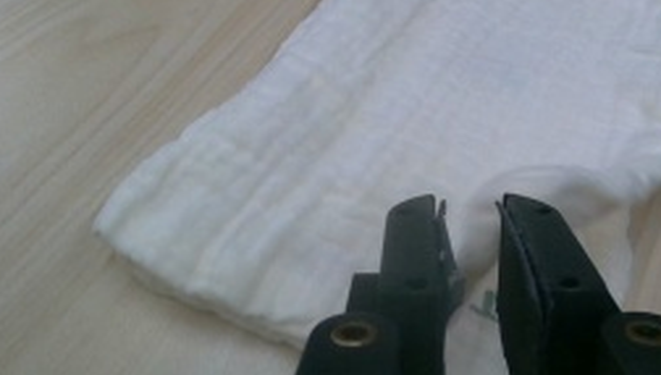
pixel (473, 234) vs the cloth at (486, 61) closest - Pixel (473, 234)
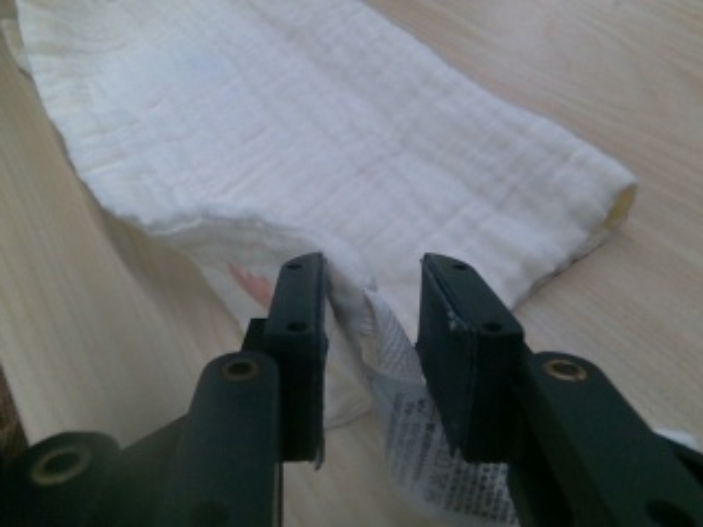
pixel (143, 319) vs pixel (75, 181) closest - Pixel (143, 319)
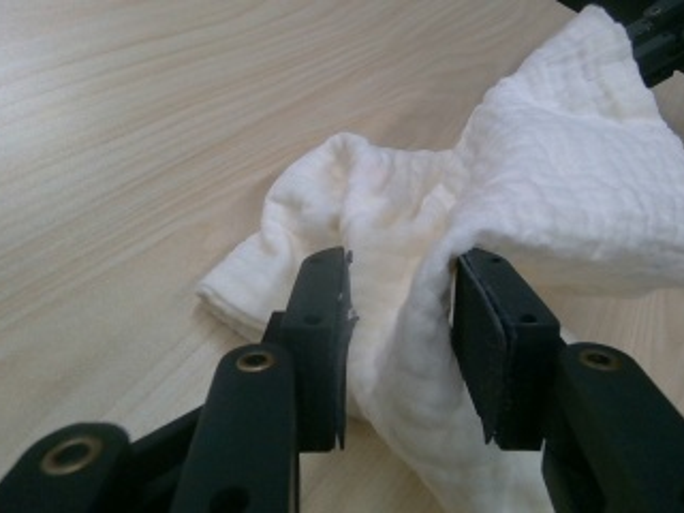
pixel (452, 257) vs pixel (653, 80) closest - Pixel (452, 257)
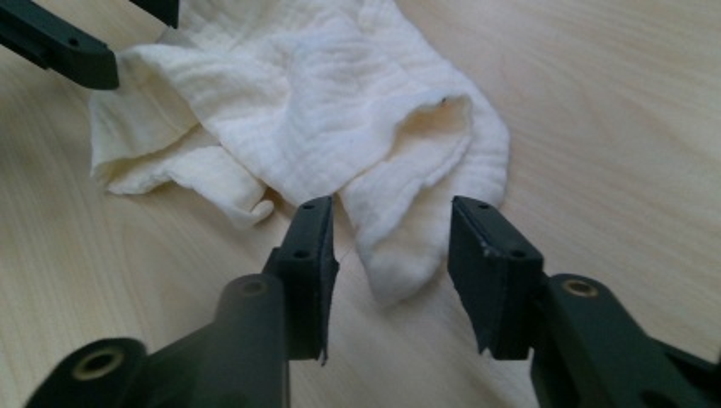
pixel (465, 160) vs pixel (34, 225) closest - Pixel (465, 160)
